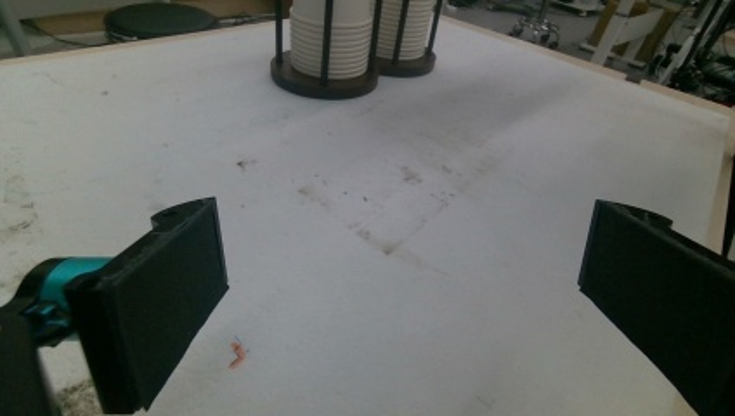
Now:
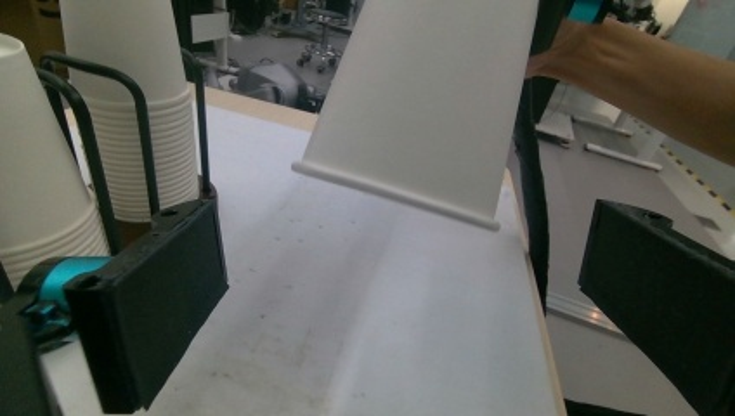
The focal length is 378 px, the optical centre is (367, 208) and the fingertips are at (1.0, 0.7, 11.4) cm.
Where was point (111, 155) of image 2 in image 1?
[386, 15]
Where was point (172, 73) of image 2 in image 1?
out of view
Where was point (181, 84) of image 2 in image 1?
out of view
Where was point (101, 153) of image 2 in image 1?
[382, 12]
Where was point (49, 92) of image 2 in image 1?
out of view
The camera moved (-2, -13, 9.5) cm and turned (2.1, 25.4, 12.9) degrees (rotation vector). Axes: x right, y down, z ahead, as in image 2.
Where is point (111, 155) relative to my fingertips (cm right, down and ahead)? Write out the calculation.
In image 1: (386, 15)
Lens distortion: small
Without the rotation = (386, 15) rotated by (-2.1, -25.4, -12.9) degrees = (165, 33)
Parallax in y = 33 - 155 = -122 px
Pixels from centre = 33 - 208 = -175 px
Depth = (focal length * move down - pixels from centre * move ahead) / parallax = (378 * (-13) - (-175) * 9.5) / (-122) = (-4914 - (-1662.5)) / (-122) = -3251.5 / (-122) = 26.7 cm
Right of the camera: about -18.3 cm
Down from the camera: about -3.8 cm
Offset = (right, down, depth) - fingertips = (-18.3, -3.8, 26.7) - (1.0, 0.7, 11.4) = (-19.3, -4.5, 15.3) cm
Would the fingertips close on that exact spot? no
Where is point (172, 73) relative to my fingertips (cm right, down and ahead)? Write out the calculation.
In image 1: out of view, so can't triangulate
Depth: about 25.6 cm
Right of the camera: about -13.4 cm
Down from the camera: about -9.2 cm
Offset = (right, down, depth) - fingertips = (-13.4, -9.2, 25.6) - (1.0, 0.7, 11.4) = (-14.4, -9.9, 14.2) cm
Would the fingertips close on that exact spot? no
